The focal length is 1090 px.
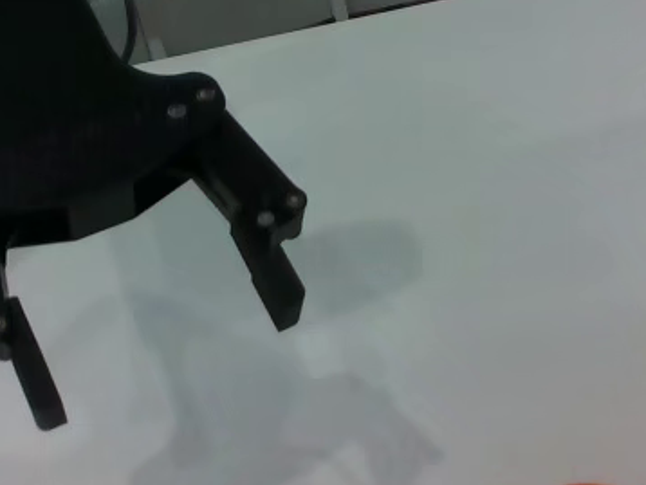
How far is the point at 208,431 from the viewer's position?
403 mm

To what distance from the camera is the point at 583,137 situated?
0.52 m

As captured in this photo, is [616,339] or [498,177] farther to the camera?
[498,177]

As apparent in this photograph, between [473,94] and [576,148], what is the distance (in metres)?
0.07

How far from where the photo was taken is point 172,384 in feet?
1.39

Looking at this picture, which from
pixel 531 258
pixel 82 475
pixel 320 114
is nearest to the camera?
pixel 82 475

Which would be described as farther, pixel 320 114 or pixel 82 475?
pixel 320 114

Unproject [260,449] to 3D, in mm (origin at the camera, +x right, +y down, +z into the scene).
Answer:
(-22, 74, 393)

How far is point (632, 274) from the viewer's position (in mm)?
442

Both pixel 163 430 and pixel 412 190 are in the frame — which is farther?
pixel 412 190

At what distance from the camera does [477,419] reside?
393 millimetres

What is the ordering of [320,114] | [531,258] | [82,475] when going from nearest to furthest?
[82,475], [531,258], [320,114]

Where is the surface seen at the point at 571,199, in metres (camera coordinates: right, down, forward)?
(0.108, -0.019, 0.486)

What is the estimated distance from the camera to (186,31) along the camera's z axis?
192.5 centimetres

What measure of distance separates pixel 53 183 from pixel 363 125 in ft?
0.99

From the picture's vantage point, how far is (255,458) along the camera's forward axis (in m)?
0.39

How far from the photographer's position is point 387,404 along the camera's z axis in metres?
0.40

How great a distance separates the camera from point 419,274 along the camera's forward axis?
0.46m

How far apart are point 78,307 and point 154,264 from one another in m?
0.04

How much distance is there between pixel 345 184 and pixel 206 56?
166mm

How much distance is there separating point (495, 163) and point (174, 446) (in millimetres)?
208

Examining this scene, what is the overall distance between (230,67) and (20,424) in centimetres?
27.5

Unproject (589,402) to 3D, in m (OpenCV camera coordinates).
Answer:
(0.092, 0.056, 0.393)
